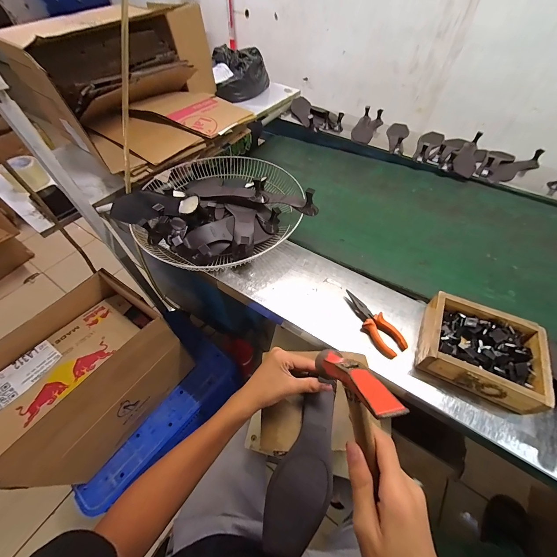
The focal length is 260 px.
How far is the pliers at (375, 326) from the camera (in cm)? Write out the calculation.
Edge pixels: (346, 289), (403, 351)
True size across the view ≈ 17.1 cm
Apparent size = sqrt((403 - 346)^2 + (351 - 289)^2) = 84 px
Distance = focal length * true size / apparent size = 260 * 17.1 / 84 = 52.9 cm
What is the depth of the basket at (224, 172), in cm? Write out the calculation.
Edge pixels: (130, 227), (298, 226)
True size across the view ≈ 44.7 cm
Apparent size = sqrt((298 - 130)^2 + (227 - 226)^2) = 168 px
Distance = focal length * true size / apparent size = 260 * 44.7 / 168 = 69.2 cm
